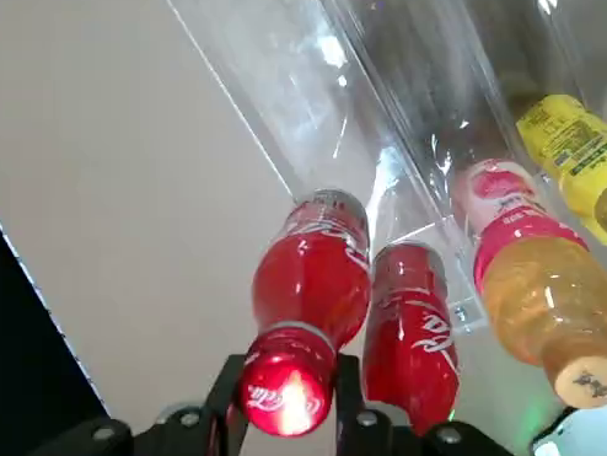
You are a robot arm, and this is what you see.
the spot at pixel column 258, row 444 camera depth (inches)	27
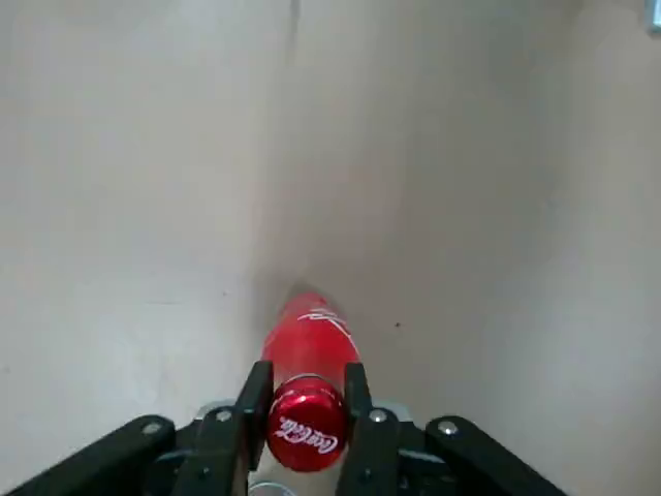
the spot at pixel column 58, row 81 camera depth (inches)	12
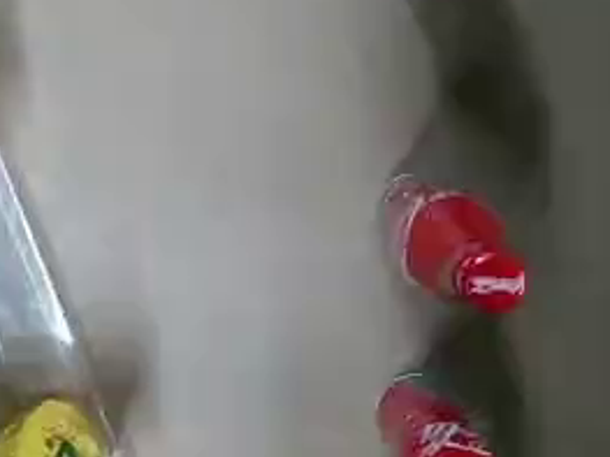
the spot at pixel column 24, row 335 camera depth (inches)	22
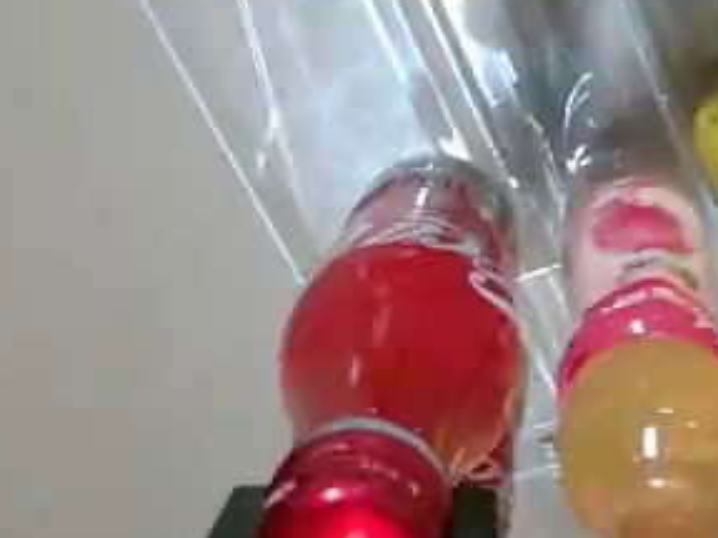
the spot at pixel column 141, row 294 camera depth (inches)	25
